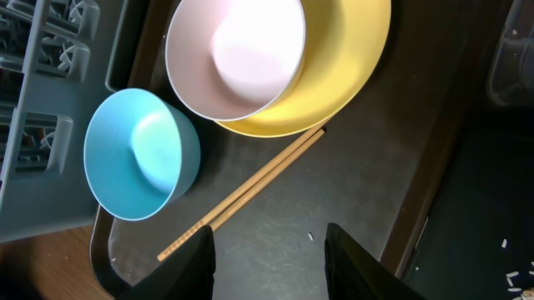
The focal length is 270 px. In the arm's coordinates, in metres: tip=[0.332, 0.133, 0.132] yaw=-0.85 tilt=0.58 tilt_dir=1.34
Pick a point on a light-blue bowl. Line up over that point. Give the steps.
Light-blue bowl: pixel (142, 148)
Spot straight below the gripper: (325, 196)
Gap right in the picture ≈ -0.198 m
Gap up in the picture ≈ 0.042 m
Picture right, in the arm's axes = (cos(yaw), sin(yaw)) = (cos(-0.85), sin(-0.85)) = (0.660, -0.751)
Picture up, in the arm's axes = (-sin(yaw), cos(yaw)) = (0.751, 0.660)
Move = gap right * picture right + gap up * picture up = -0.198 * (0.660, -0.751) + 0.042 * (0.751, 0.660) = (-0.099, 0.176) m
Target = tip + move = (0.332, 0.133) + (-0.099, 0.176) = (0.233, 0.309) m
Length of the move = sqrt((-0.099)^2 + 0.176^2) = 0.202 m
Lined up to begin with (within 0.02 m)? 0.202 >= 0.02, so no
